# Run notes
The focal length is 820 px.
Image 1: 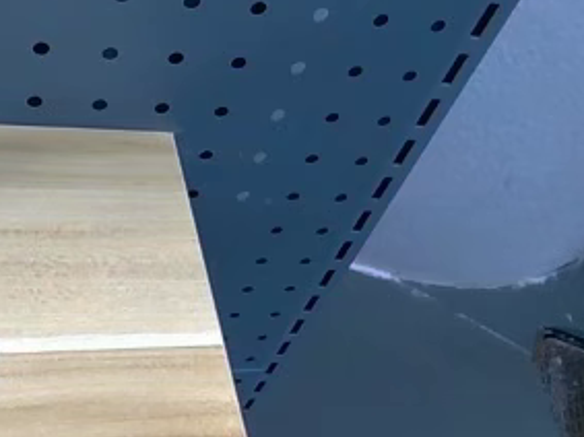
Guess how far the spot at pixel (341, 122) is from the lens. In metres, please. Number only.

0.383

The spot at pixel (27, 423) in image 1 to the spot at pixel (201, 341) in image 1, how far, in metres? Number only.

0.066

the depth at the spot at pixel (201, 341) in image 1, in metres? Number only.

0.268

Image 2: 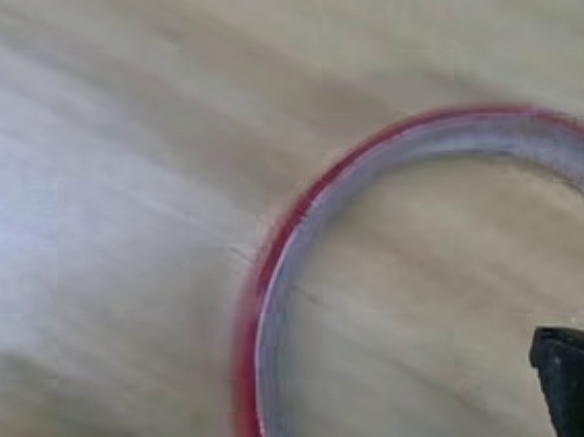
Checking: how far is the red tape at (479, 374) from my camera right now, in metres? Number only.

0.139

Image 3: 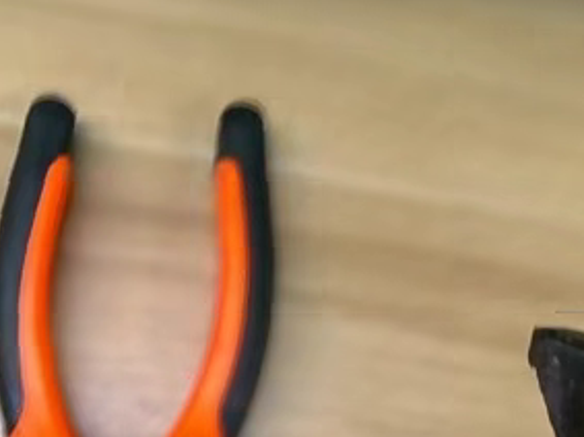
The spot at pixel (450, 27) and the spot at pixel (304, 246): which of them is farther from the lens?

spot at pixel (450, 27)

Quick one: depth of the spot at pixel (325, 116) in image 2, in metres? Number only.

0.139

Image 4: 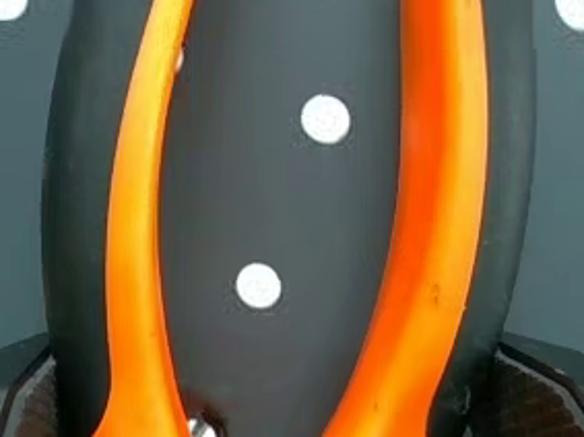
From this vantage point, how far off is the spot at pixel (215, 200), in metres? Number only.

0.109

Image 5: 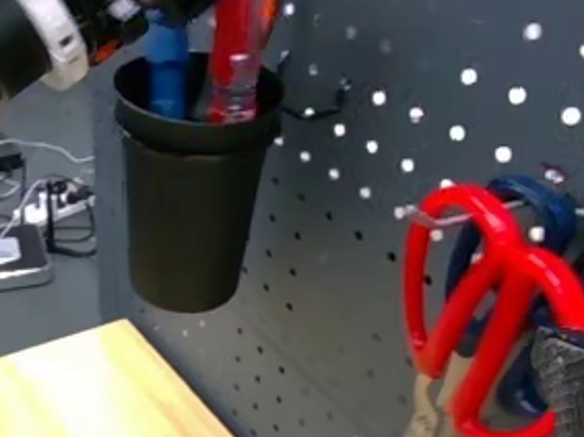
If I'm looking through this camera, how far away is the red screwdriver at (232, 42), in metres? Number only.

0.336

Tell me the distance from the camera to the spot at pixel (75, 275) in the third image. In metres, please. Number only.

0.189

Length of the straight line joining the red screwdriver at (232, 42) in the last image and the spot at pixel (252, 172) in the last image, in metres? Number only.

0.058

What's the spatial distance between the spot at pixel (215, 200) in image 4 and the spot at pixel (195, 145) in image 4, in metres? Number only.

0.008

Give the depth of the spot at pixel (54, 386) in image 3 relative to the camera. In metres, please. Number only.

0.169

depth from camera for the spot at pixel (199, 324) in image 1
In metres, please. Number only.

0.273

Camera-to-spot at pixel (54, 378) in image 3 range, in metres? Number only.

0.171

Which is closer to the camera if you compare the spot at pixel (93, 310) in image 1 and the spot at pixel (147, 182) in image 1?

spot at pixel (93, 310) in image 1

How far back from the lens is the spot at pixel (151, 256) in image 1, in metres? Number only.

0.286

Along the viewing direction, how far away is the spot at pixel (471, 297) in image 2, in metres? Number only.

0.141

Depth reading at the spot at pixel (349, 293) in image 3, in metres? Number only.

0.201

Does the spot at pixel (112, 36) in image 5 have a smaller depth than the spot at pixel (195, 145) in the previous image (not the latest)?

nope

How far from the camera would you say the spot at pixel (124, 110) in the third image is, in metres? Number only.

0.209

